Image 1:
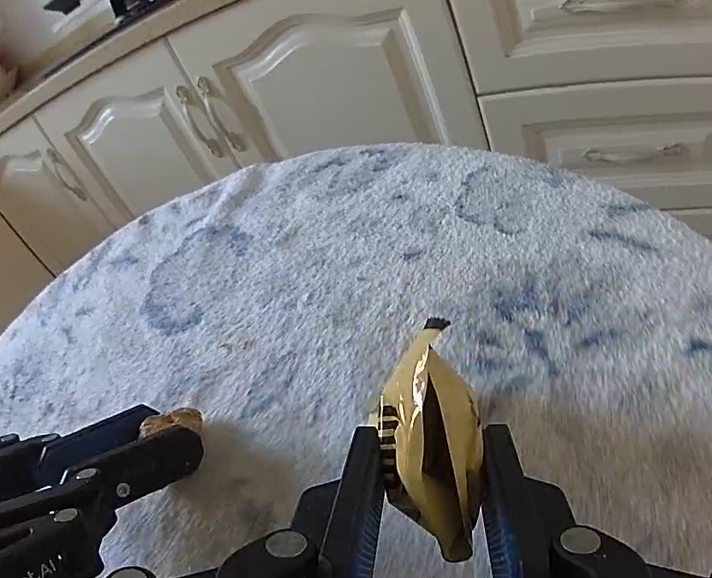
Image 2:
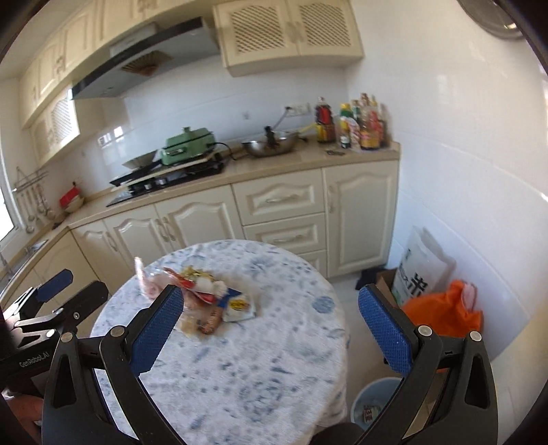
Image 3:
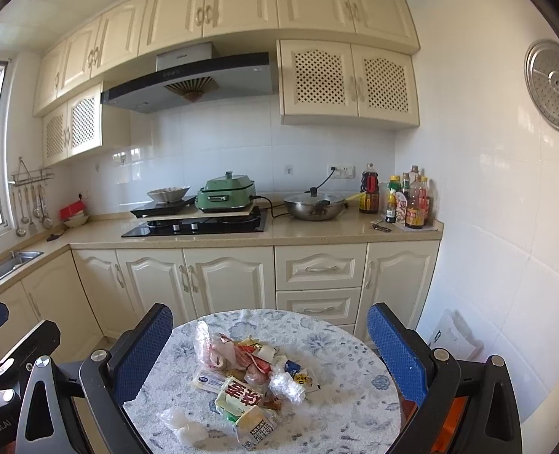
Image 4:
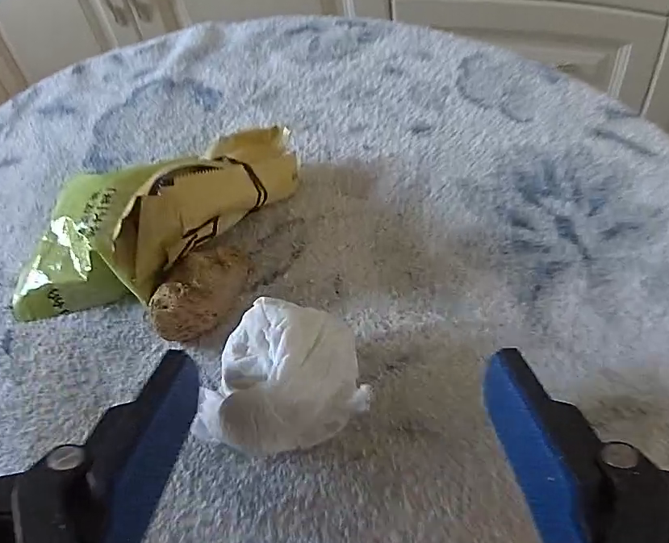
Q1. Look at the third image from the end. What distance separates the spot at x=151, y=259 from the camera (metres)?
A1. 1.064

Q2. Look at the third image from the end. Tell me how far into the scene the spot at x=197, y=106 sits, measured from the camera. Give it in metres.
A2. 1.169

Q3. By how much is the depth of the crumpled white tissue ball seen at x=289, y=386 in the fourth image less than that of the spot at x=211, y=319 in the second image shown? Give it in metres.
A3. 0.224

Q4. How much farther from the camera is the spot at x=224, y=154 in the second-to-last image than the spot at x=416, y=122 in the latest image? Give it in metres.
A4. 1.186

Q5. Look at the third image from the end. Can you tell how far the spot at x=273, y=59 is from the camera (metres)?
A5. 0.831

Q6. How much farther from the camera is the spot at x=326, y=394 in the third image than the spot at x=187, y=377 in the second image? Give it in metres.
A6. 0.089

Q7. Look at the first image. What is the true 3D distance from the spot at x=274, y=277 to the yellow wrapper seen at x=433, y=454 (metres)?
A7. 0.151

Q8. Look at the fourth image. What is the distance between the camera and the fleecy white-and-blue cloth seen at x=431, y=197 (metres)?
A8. 0.167

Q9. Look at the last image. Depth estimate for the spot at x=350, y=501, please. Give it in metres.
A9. 0.119

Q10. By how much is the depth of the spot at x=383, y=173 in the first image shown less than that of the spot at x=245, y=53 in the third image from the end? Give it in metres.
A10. 0.524

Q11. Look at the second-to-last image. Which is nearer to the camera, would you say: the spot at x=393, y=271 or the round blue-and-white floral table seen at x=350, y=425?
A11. round blue-and-white floral table seen at x=350, y=425

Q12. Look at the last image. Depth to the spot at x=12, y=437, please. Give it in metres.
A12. 0.140

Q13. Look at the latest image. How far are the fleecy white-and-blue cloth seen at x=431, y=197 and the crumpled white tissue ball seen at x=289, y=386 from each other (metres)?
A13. 0.087

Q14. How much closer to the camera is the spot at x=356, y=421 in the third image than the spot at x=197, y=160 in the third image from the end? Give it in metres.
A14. 0.649

